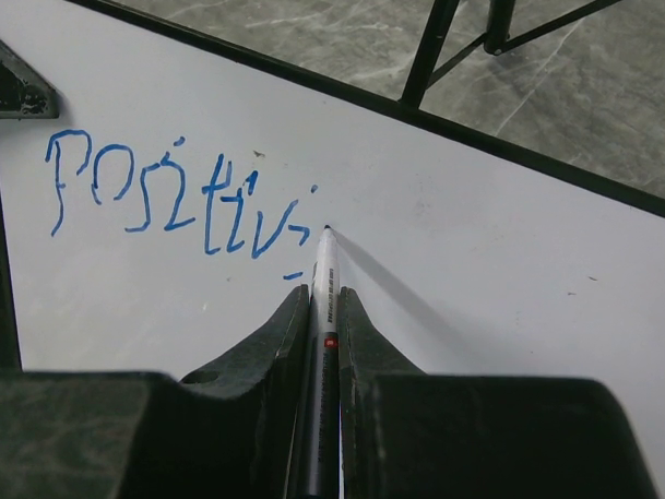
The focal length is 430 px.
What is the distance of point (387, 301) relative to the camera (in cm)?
20.0

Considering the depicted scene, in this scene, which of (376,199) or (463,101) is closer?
(376,199)

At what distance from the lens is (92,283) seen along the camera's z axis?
253mm

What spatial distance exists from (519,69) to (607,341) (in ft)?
0.945

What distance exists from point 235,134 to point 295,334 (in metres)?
0.117

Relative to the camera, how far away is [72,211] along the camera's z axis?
0.774 feet

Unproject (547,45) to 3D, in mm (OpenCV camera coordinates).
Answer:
(193, -183, 373)

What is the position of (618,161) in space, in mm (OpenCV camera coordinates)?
(232, -72, 337)

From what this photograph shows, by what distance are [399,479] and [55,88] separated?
0.244 m

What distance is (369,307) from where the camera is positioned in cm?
20.4

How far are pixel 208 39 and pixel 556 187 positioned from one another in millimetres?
153

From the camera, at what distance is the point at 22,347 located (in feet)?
0.974

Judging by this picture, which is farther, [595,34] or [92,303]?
[595,34]

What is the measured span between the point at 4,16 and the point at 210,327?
17.7 centimetres

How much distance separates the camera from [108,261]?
24.3 centimetres

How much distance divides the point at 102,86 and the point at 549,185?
20.2 cm

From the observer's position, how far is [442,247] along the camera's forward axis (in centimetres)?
18.1

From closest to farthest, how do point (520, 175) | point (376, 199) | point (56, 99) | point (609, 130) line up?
point (520, 175)
point (376, 199)
point (56, 99)
point (609, 130)

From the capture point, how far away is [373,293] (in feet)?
0.655

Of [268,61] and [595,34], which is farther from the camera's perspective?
[595,34]

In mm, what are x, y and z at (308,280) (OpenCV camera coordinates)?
(-12, 15, 210)

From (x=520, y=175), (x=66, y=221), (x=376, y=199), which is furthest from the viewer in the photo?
(x=66, y=221)

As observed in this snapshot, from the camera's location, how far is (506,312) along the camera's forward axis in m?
0.183
